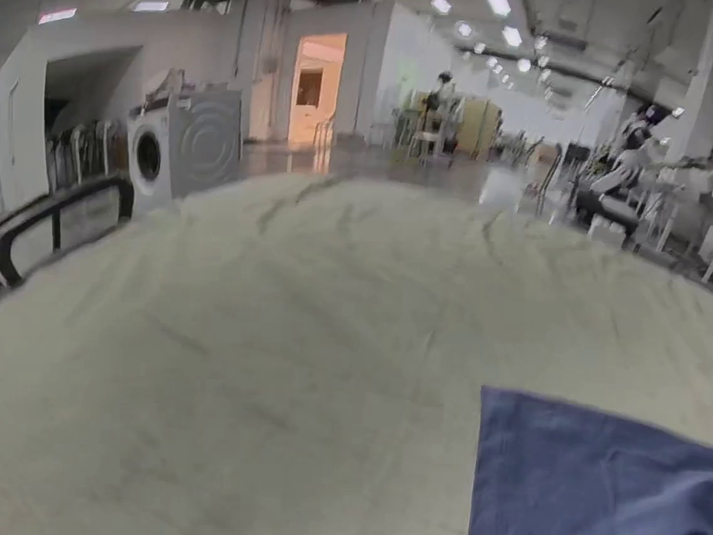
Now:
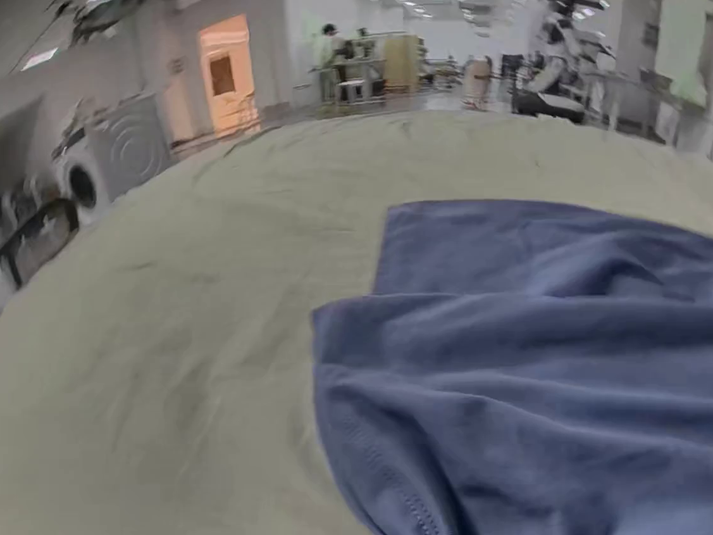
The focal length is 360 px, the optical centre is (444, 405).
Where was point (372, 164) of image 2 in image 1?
[458, 291]
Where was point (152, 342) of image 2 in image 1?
[197, 492]
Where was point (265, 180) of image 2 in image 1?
[339, 267]
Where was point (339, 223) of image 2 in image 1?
[426, 391]
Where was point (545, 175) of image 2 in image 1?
[626, 355]
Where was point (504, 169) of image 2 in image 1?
[590, 340]
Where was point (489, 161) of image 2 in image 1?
[574, 321]
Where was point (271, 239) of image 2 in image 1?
[347, 385]
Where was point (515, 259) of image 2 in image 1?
[603, 509]
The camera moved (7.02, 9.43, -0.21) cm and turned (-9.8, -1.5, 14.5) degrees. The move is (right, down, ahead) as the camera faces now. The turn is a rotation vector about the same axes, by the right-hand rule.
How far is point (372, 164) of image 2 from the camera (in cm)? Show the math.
In image 1: (458, 291)
Lens distortion: too large to triangulate
Depth: about 36.0 cm
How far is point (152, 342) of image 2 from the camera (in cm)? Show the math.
In image 1: (197, 492)
Lens distortion: too large to triangulate
Depth: about 18.5 cm
